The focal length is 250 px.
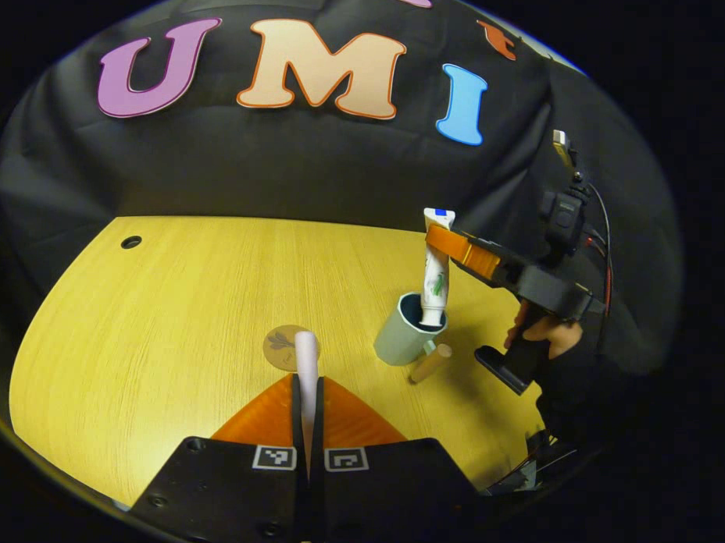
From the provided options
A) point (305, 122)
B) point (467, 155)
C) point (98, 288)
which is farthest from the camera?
point (467, 155)

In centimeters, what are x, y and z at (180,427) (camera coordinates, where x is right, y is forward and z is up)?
(-19.4, 17.3, -20.6)

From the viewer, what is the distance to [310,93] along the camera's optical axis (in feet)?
1.251

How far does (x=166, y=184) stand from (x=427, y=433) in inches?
28.61

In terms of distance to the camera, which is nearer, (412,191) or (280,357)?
(280,357)

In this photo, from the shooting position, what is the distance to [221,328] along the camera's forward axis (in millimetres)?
308

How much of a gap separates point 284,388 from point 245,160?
522 millimetres

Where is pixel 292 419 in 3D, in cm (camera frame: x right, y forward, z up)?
(-2.7, 8.8, -7.4)

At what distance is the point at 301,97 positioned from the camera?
38.3cm

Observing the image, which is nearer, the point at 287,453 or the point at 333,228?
the point at 287,453

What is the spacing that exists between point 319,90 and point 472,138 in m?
0.430

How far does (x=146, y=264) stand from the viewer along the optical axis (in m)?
0.344

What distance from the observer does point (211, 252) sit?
431 millimetres

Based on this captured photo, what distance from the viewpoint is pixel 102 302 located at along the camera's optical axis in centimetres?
24.1

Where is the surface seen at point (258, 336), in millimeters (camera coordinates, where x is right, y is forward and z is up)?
(-143, 319, -106)

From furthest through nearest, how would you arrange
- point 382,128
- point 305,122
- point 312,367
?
point 382,128
point 305,122
point 312,367

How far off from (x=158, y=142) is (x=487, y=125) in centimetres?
83.3

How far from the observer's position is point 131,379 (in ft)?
0.608

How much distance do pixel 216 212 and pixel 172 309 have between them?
32.8 centimetres

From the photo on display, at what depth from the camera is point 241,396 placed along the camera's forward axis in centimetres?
23.9

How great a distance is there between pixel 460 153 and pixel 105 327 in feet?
2.945

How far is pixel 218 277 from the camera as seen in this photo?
385 mm

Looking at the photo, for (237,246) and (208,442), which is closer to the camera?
(208,442)
